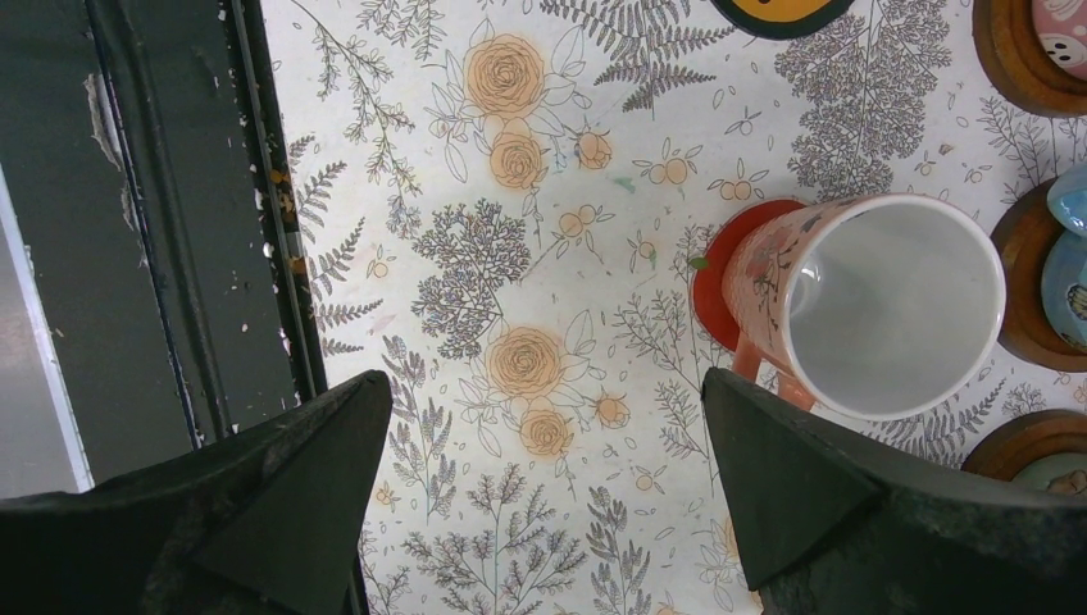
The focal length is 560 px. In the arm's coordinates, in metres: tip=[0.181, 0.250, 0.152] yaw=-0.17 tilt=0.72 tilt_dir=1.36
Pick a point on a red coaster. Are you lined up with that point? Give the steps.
Red coaster: pixel (714, 317)
Where the gripper would land if lowered straight down: (539, 305)
Error right in the picture ≈ 0.094 m
Error up in the picture ≈ -0.007 m
Picture right, in the arm's axes = (cos(yaw), sin(yaw)) = (cos(-0.17), sin(-0.17)) = (0.986, -0.169)
Picture up, in the arm's axes = (-sin(yaw), cos(yaw)) = (0.169, 0.986)
Move = error right * picture right + error up * picture up = 0.094 * (0.986, -0.169) + (-0.007) * (0.169, 0.986) = (0.092, -0.023) m
New position = tip + move = (0.181, 0.250) + (0.092, -0.023) = (0.273, 0.227) m
Length of the move = sqrt(0.092^2 + (-0.023)^2) = 0.095 m
Lined up (within 0.02 m)? 0.095 >= 0.02, so no
